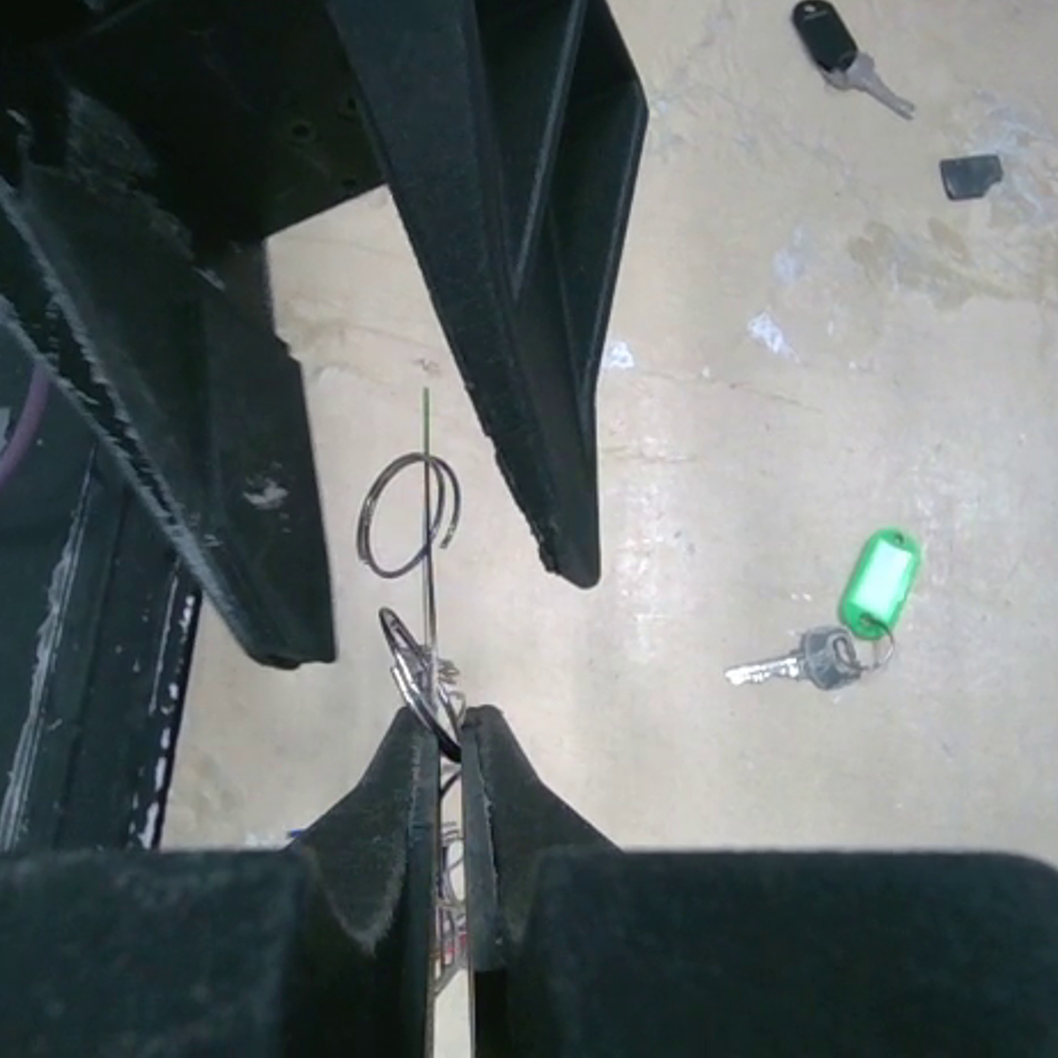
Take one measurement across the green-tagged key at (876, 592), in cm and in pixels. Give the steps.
Actual size ≈ 4.8 cm
Edge pixels: (858, 634), (903, 533)
Apparent size = √((903 − 858)² + (634 − 533)²) = 111 px
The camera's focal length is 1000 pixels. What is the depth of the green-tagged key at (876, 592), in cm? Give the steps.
Depth = focal length × actual size ÷ apparent size = 1000 × 4.8 ÷ 111 = 43.2 cm
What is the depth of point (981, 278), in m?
0.452
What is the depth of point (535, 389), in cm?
12.1
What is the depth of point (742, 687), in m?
0.406
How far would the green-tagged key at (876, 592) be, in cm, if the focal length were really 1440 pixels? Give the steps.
Depth = focal length × actual size ÷ apparent size = 1440 × 4.8 ÷ 111 = 62.3 cm
